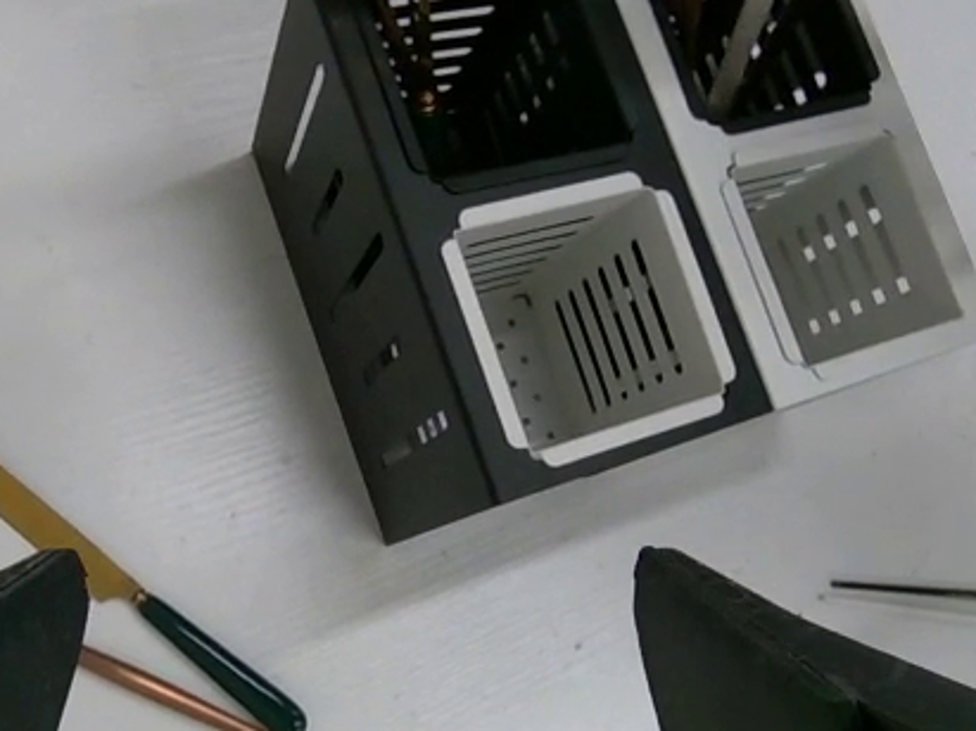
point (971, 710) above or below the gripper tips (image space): below
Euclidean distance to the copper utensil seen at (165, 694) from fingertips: 24 centimeters
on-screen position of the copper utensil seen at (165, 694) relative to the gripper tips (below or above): below
